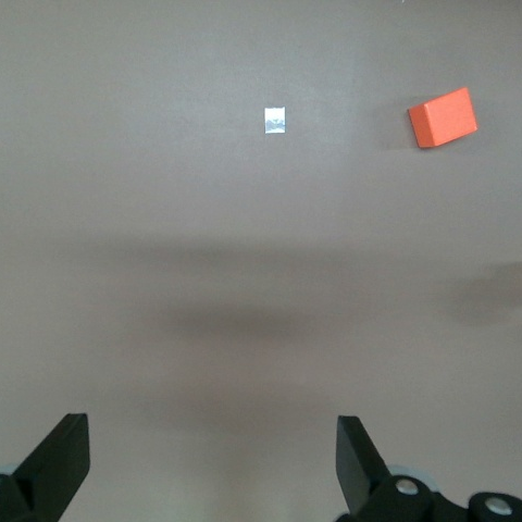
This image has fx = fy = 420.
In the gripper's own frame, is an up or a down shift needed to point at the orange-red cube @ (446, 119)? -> Up.
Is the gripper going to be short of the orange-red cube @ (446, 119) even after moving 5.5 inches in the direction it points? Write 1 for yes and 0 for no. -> 1
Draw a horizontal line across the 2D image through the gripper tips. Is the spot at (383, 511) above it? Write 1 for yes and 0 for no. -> 0.
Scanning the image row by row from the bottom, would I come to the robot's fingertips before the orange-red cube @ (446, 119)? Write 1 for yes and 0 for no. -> 1.
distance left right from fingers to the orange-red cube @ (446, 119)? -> Right by 239 millimeters.
